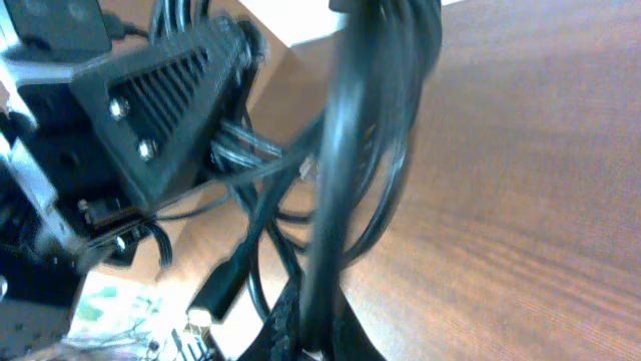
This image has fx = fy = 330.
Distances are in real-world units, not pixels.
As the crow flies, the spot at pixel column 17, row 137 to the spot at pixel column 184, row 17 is 8.2 centimetres.
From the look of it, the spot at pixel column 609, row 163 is 30.8 centimetres from the camera.
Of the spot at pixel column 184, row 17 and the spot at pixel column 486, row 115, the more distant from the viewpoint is the spot at pixel column 486, row 115.
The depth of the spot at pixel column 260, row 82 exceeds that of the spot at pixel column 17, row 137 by 87.8 centimetres.
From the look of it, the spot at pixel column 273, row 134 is 82.2 centimetres from the camera.
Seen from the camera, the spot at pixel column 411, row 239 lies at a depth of 41.8 centimetres.
